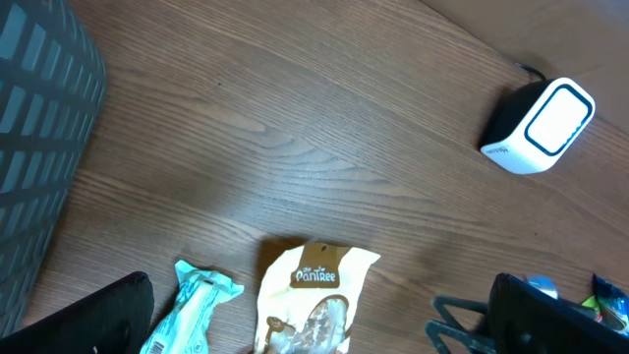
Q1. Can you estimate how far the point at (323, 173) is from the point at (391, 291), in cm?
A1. 20 centimetres

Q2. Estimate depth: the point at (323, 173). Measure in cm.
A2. About 42 centimetres from the camera.

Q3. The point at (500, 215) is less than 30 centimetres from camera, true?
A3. No

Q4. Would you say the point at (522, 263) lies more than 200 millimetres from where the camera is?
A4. Yes

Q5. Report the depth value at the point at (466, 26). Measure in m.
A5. Approximately 0.47 metres.

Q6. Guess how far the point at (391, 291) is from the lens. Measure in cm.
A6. 46 centimetres.

